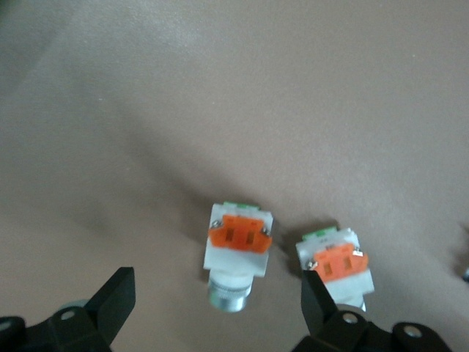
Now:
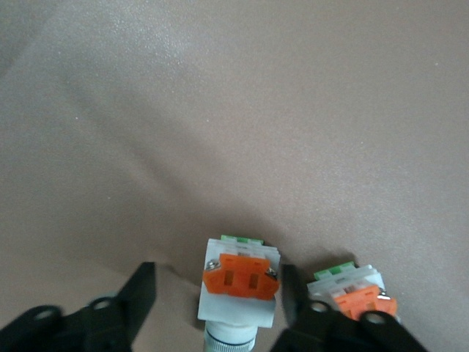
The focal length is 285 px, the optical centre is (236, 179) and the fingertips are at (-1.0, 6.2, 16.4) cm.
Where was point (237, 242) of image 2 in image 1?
[237, 207]
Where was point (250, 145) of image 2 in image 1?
[250, 125]
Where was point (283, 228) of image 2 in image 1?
[276, 197]
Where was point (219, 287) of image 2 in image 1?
[222, 242]
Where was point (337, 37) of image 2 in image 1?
[327, 30]
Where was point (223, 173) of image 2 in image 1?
[225, 149]
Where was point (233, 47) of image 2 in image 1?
[236, 38]
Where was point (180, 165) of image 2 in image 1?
[189, 141]
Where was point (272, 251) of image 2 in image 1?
[267, 215]
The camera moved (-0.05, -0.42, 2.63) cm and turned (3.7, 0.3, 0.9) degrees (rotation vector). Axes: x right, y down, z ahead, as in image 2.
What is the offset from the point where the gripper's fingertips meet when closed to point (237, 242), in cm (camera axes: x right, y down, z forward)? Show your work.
Match in image 1: (237, 207)
Lens distortion: small
Without the rotation = (237, 207) rotated by (-3.7, -0.3, -0.9) degrees = (236, 226)
Shift in y = 226 - 242 = -16 px
Pixels from centre = 226 - 179 = 47 px
Depth = (focal length * move down - pixels from centre * move ahead) / shift = (285 * (-0.42) - 47 * 2.63) / (-16) = (-119.7 - 123.61) / (-16) = -243.31 / (-16) = 15.2 cm
Right of the camera = (x - centre x) * depth / focal length = (237 - 236) * 15.2 / 285 = 0.1 cm
Down from the camera = (y - centre y) * depth / focal length = (242 - 179) * 15.2 / 285 = 3.4 cm
From the fingertips = (right, down, depth) - fingertips = (0.1, 3.4, 15.2) - (-1.0, 6.2, 16.4) = (1.1, -2.8, -1.2) cm
Would closing now pinch that exact spot? no
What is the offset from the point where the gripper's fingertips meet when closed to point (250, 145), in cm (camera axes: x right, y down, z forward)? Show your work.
Match in image 1: (250, 125)
Lens distortion: small
Without the rotation = (250, 125) rotated by (-3.7, -0.3, -0.9) degrees = (248, 144)
Shift in x = 248 - 250 = -2 px, too small to triangulate
Depth by eye ~ 15.3 cm
Right of the camera = (x - centre x) * depth / focal length = (250 - 236) * 15.3 / 285 = 0.8 cm
Down from the camera = (y - centre y) * depth / focal length = (145 - 179) * 15.3 / 285 = -1.8 cm
From the fingertips = (right, down, depth) - fingertips = (0.8, -1.8, 15.3) - (-1.0, 6.2, 16.4) = (1.8, -8.0, -1.1) cm
Would closing now pinch that exact spot? no
